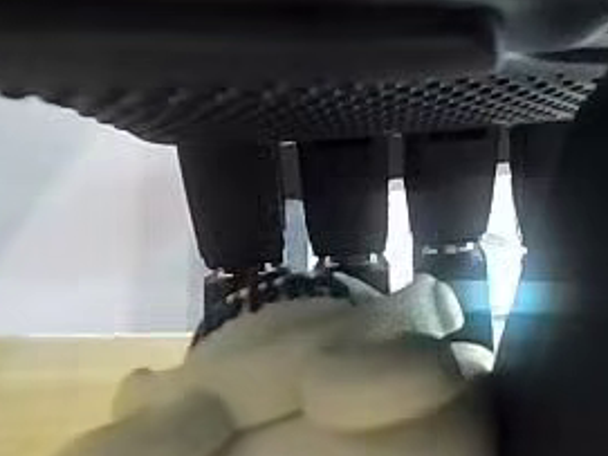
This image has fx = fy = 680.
From where this photo was taken, how far away is the surface at (158, 380)?
Answer:
Depth: 11.4 cm.
i need the depth for the surface at (1, 68)
Answer:
The surface at (1, 68) sits about 7.0 cm away.
I want to know how far the surface at (270, 203) is from the camera.
Answer:
Approximately 13.8 cm.
Depth to the surface at (501, 378), please.
Answer:
8.1 cm from the camera.
what depth is the surface at (532, 306) at
Answer:
7.3 cm or so.
How far does the camera sit from the surface at (481, 120)?
Answer:
It's 9.7 cm away.
